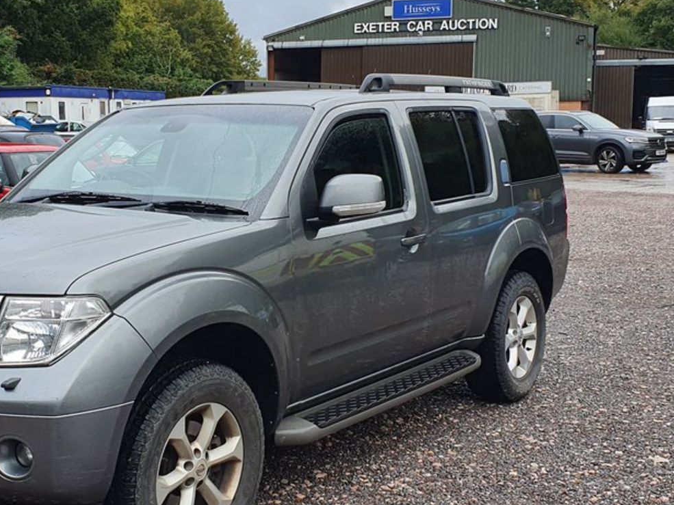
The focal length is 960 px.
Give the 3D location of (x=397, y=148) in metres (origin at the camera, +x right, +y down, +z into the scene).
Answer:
(0.30, -0.53, 4.95)

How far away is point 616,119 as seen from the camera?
52.0 meters

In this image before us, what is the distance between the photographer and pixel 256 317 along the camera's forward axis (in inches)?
148

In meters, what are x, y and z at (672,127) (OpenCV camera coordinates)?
(12.80, -4.80, 38.73)

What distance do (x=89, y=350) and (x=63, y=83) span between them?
68.3 m

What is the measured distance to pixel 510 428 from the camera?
553cm

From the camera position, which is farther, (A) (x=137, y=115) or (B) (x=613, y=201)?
(B) (x=613, y=201)

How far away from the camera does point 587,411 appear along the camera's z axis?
5.96 meters

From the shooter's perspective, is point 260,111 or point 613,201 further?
point 613,201

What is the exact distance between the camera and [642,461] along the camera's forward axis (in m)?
5.12

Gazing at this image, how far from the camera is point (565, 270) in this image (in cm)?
668

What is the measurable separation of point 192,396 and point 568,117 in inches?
1078

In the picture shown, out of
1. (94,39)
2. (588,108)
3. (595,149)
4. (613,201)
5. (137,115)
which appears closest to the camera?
(137,115)

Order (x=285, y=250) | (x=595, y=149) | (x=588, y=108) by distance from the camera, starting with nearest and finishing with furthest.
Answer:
(x=285, y=250) < (x=595, y=149) < (x=588, y=108)

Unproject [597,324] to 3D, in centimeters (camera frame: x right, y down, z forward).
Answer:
(220, 62, 850)

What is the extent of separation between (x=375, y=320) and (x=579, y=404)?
2118mm

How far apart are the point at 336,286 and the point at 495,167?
1884 millimetres

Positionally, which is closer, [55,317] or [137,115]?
[55,317]

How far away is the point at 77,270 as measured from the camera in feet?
10.7

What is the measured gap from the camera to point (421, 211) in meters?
4.92

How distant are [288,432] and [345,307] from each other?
654mm

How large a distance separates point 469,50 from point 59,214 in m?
47.1

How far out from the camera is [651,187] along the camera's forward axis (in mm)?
23374
